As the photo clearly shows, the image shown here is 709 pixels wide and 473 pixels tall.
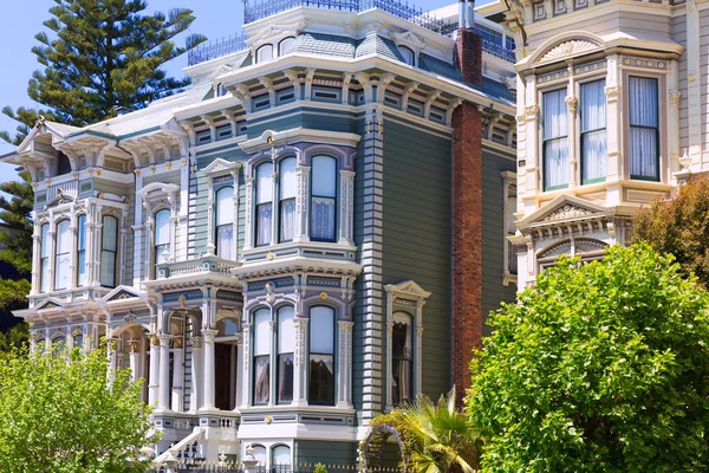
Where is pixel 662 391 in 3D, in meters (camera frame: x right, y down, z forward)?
(4.75, 2.40, 19.72)

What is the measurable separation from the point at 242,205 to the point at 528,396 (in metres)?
18.8

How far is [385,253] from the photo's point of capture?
35.0 metres

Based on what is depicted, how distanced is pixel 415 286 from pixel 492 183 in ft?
17.1

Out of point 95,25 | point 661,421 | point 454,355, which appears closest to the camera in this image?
point 661,421

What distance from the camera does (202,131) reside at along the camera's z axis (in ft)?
131

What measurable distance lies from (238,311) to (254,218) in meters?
2.96

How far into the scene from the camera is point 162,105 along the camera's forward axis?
141ft

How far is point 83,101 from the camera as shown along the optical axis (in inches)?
2280

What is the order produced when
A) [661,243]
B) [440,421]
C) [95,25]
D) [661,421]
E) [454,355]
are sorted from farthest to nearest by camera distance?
1. [95,25]
2. [454,355]
3. [440,421]
4. [661,243]
5. [661,421]

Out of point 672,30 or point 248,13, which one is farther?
point 248,13

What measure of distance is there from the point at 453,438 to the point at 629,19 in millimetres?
10155

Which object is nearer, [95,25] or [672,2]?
[672,2]

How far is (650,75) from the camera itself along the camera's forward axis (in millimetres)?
27625

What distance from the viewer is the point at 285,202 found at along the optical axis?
3534cm

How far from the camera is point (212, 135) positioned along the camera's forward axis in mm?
39375

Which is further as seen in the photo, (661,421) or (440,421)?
(440,421)

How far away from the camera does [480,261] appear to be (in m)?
37.8

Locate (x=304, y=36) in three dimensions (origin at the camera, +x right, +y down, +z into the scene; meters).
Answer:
(-1.42, -5.68, 36.19)

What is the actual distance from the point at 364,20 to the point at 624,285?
18.0 metres

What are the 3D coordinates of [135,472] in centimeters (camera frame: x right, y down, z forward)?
(-477, 514, 2781)

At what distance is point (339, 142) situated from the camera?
35062 millimetres

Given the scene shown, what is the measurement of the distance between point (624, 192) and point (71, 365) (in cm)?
1269
